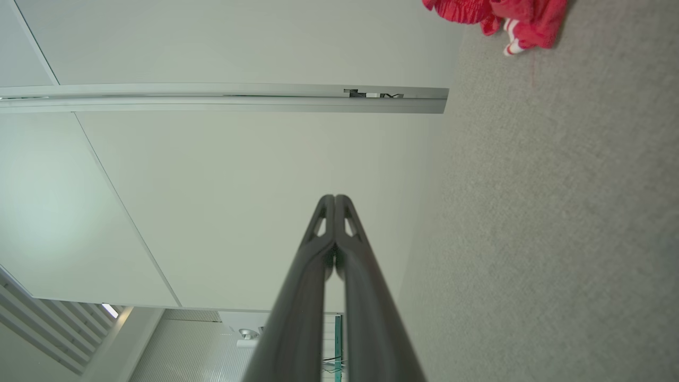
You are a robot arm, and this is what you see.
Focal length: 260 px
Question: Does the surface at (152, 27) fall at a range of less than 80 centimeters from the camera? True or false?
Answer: true

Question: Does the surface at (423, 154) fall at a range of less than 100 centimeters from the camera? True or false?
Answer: true

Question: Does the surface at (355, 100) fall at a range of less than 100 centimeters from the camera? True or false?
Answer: true

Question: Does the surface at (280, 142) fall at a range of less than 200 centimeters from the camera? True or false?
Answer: true

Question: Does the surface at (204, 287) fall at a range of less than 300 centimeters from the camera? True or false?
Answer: true

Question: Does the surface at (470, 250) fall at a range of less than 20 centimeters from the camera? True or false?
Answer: false

